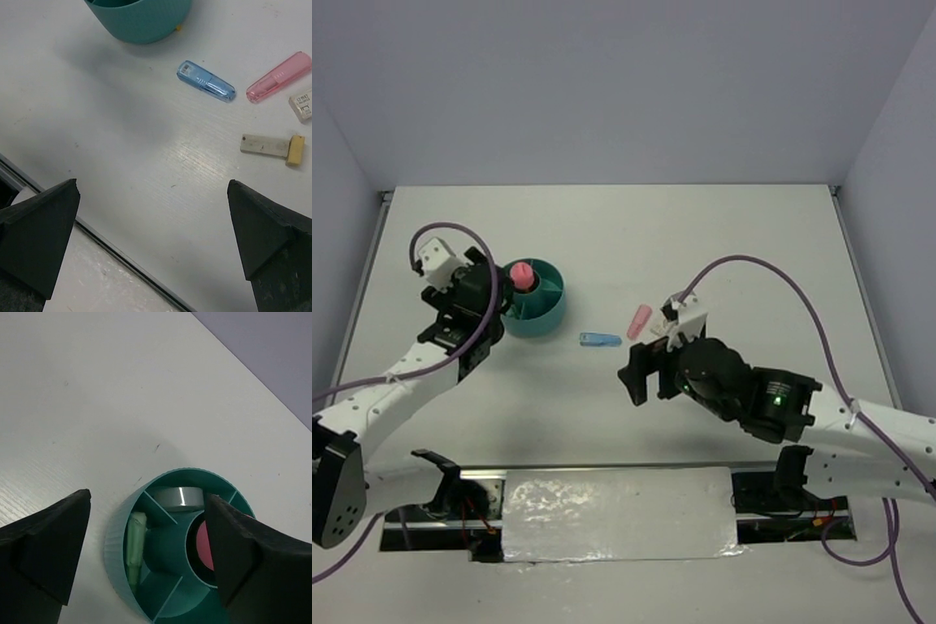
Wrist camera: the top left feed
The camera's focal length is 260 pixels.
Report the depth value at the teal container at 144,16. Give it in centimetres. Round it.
32 cm
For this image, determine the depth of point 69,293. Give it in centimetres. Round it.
35 cm
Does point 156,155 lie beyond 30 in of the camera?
No
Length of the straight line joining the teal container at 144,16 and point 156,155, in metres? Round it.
0.18 m
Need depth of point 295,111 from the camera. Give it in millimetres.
305 mm
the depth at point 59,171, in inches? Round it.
16 in
